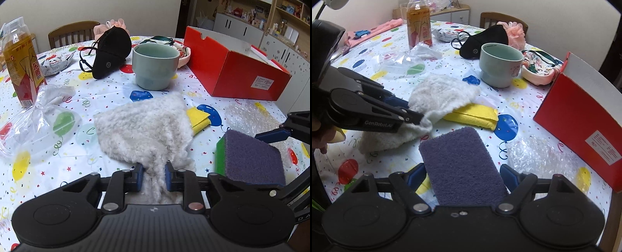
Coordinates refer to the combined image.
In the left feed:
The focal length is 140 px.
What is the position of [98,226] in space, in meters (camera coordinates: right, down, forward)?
(-0.022, 0.039, 0.046)

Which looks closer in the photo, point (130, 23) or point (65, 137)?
point (65, 137)

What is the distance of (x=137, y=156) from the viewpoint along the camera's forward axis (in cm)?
14.4

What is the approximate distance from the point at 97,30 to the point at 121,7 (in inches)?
32.40

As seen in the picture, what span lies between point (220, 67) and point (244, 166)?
0.189 m

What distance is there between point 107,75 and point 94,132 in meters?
0.161

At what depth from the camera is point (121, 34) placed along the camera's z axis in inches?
11.26

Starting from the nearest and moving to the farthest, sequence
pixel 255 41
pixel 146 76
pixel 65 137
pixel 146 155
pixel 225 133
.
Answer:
pixel 146 155, pixel 225 133, pixel 65 137, pixel 146 76, pixel 255 41

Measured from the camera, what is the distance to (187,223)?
4.9 centimetres

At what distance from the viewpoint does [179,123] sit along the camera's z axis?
0.186 m

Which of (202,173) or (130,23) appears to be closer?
(202,173)

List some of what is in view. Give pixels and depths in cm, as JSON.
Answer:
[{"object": "fluffy white cloth", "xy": [147, 128], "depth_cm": 18.4}, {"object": "open red cardboard box", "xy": [232, 64], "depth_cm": 22.3}, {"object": "pale-green ceramic cup", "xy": [155, 66], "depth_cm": 22.5}]

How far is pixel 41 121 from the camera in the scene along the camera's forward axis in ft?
0.503

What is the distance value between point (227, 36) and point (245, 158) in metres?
0.425

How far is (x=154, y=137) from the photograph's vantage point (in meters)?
0.172

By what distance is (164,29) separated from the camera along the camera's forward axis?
112.8 cm

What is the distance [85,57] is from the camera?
358 mm

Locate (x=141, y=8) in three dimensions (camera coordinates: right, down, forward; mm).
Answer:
(-104, -1022, 902)
